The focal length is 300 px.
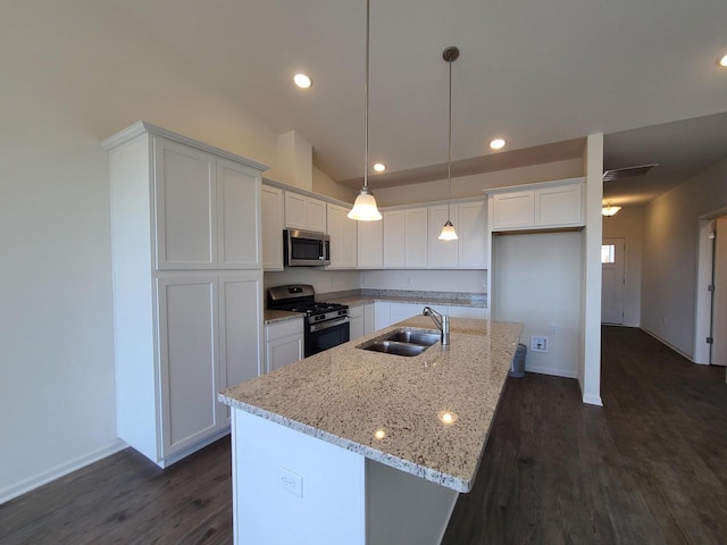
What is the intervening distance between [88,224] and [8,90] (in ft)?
2.87

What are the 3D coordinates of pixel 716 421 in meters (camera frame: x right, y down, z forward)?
(3.19, 1.35, 2.69)

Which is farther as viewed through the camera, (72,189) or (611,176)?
(611,176)

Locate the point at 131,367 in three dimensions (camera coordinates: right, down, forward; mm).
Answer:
(-1708, 698, 2189)

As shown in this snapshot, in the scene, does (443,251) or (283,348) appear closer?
(283,348)

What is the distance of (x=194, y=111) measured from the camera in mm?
2822

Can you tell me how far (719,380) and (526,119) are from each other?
3958mm

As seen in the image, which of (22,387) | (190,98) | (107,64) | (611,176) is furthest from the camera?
(611,176)

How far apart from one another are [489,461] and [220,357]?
7.21ft

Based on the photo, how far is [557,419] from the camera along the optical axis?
277 cm

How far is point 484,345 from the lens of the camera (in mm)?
1883

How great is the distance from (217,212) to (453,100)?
2410 millimetres

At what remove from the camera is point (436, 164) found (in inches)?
153

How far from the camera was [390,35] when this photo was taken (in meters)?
2.38

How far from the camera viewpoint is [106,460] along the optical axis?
222 centimetres

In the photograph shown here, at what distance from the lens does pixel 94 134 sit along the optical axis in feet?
7.27

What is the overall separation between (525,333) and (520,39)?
3287 mm

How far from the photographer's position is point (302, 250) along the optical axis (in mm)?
3547

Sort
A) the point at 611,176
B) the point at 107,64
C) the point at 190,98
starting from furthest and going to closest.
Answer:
1. the point at 611,176
2. the point at 190,98
3. the point at 107,64

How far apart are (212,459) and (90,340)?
127cm

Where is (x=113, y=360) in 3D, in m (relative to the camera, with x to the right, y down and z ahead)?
(-1.96, 0.69, 2.32)

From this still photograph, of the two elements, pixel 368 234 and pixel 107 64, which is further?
pixel 368 234

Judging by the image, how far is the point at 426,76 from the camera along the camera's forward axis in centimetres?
267
